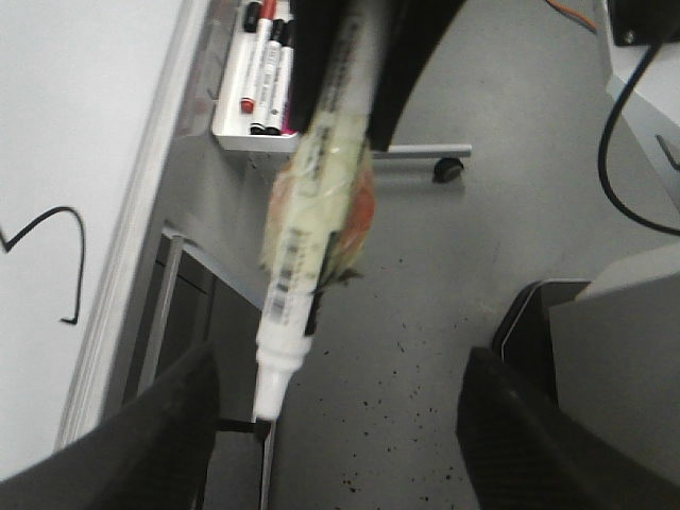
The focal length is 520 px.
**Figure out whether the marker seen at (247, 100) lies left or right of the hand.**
Left

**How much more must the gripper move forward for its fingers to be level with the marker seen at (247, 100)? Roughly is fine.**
43 centimeters

